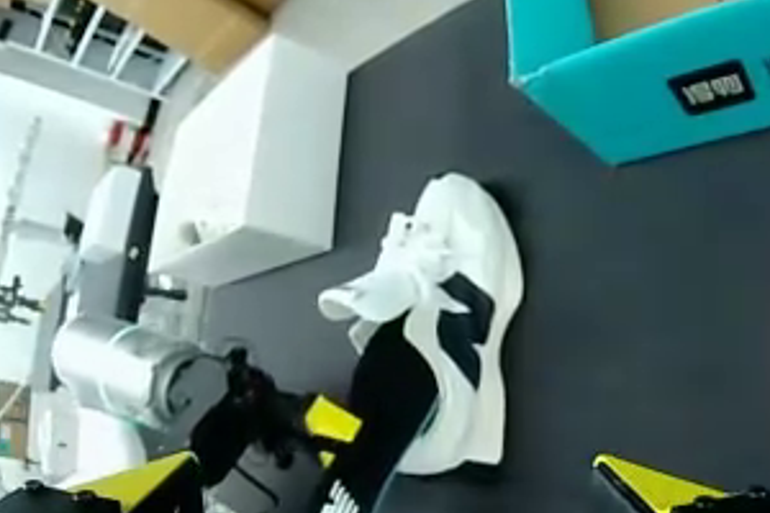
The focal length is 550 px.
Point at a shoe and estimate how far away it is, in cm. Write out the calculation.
Position in the image: (442, 278)
Opposite edges: (392, 220), (502, 448)
Span in the image = sqrt((502 - 392)**2 + (448 - 220)**2) = 253 px
Physical span ~ 23.7 cm
Depth = focal length * physical span / span in the image = 550 * 23.7 / 253 = 51.5 cm
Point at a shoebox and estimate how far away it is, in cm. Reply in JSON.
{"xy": [707, 14], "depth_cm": 25.1}
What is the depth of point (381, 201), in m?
0.686
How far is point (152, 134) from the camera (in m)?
4.696
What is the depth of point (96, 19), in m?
3.849
